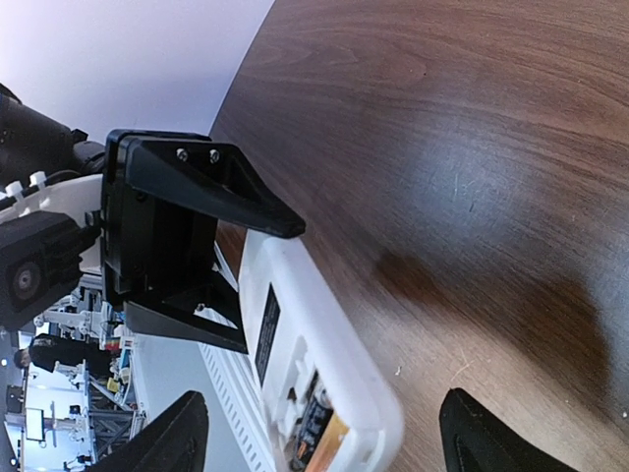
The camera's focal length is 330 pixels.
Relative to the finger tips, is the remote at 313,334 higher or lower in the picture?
higher
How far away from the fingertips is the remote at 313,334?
3.4 centimetres
